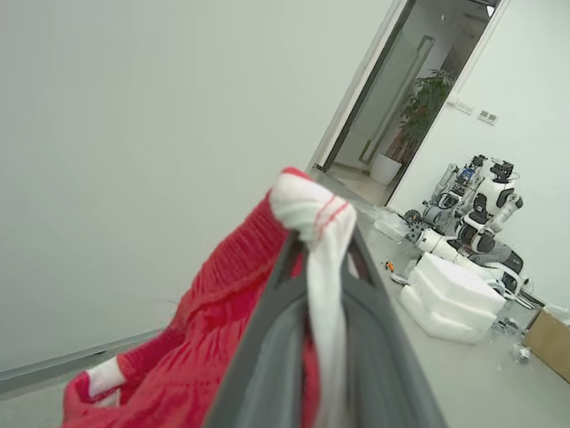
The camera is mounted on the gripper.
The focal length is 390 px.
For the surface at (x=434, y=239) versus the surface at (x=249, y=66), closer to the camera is the surface at (x=249, y=66).
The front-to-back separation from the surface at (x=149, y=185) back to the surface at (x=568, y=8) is 2.19m.
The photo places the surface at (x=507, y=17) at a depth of 3.22m.
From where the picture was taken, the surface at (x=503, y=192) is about 2.51m away.
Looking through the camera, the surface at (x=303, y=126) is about 0.95m away.
